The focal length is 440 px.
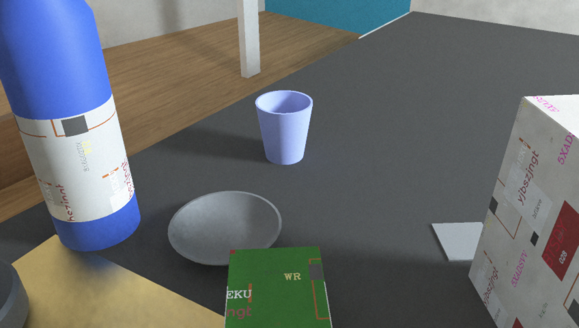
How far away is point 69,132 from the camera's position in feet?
1.306

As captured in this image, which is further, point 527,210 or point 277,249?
point 277,249

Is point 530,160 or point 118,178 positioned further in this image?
point 118,178

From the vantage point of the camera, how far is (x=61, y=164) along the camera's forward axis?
412 mm

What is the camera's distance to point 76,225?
45.1 cm

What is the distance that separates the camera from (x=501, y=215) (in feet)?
1.227

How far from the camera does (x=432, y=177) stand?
0.588 metres

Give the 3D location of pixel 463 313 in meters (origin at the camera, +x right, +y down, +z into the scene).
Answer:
(0.158, 0.136, 0.402)

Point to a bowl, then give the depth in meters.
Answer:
(223,226), 0.498 meters

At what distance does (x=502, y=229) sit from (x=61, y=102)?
1.284ft

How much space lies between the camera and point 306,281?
352mm

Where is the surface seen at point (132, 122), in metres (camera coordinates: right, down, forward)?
(-0.829, -0.218, 2.335)

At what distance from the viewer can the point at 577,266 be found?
28.7cm

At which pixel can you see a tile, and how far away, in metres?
[459,239], 0.482 metres

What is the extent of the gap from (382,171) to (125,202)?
329 mm

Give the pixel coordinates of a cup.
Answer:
(284, 127)

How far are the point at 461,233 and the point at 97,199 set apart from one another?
0.388 meters

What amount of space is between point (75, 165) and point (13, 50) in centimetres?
11.2

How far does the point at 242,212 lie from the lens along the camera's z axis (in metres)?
0.515

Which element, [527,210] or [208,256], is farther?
[208,256]
